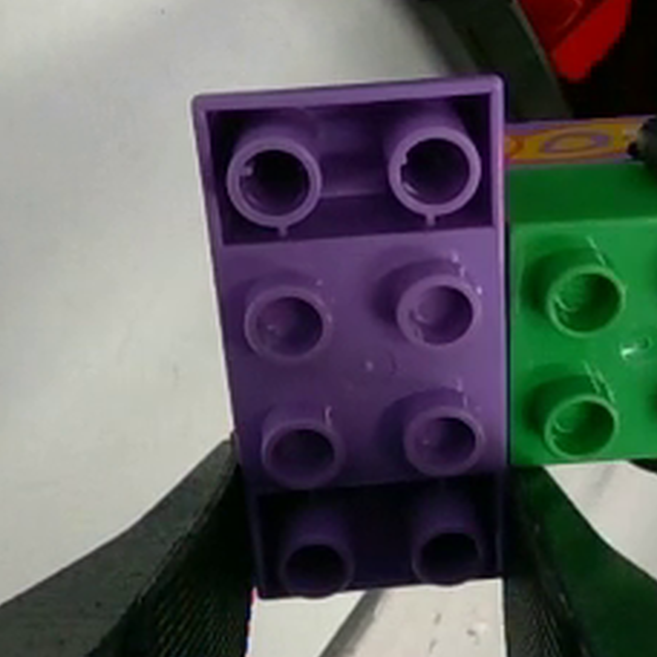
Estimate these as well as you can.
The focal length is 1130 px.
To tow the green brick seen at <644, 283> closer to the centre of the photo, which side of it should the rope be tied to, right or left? left
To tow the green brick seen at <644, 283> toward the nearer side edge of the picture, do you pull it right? yes
